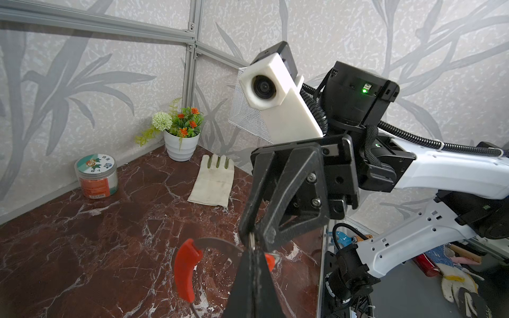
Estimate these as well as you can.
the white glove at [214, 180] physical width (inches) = 5
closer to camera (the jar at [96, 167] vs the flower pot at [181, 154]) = jar
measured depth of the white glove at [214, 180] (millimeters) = 665
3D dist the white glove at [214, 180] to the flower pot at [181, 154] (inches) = 6
